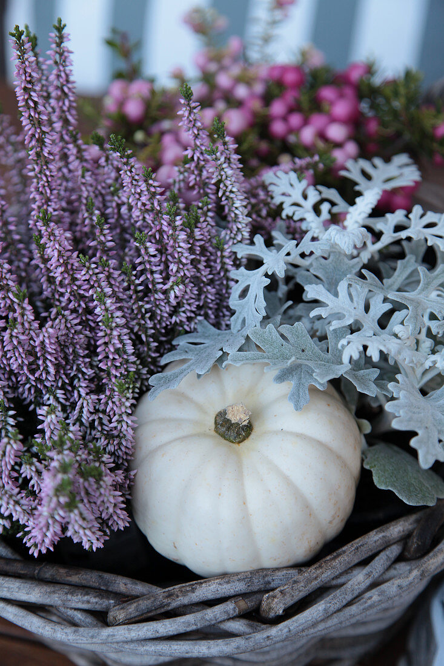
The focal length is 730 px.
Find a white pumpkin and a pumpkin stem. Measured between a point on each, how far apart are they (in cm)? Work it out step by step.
White pumpkin: at (246, 474), depth ≈ 29.8 cm
Pumpkin stem: at (233, 424), depth ≈ 30.5 cm
Offset in the image plane ≈ 2.1 cm
Depth offset = 30.5 − 29.8 = 0.7 cm
Total distance = √(offset in the image plane² + depth offset²) = √(2.1² + 0.7²) = 2.2 cm
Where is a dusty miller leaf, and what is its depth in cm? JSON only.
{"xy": [303, 361], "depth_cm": 29.3}
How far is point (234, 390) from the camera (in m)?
0.326
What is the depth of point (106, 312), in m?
0.285
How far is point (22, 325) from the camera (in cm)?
28.2
